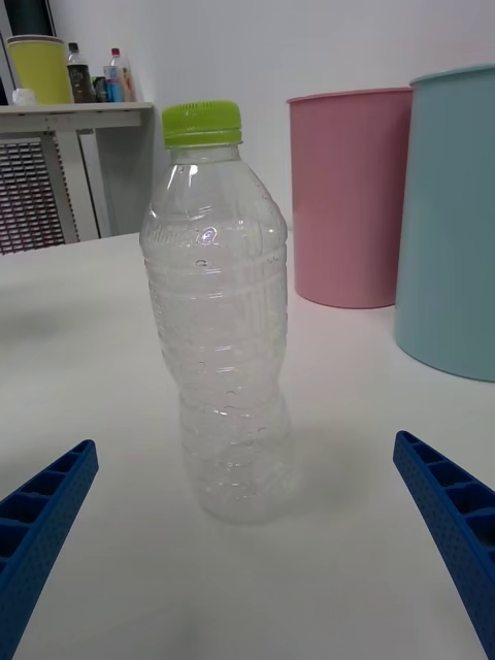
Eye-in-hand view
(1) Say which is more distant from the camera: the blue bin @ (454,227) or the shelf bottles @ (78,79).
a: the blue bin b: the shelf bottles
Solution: b
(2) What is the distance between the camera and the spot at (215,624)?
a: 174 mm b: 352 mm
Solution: a
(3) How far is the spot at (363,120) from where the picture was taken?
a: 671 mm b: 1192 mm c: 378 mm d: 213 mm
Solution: c
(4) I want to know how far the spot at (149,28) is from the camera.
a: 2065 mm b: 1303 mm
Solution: b
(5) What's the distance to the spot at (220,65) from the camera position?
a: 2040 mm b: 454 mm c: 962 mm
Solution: c
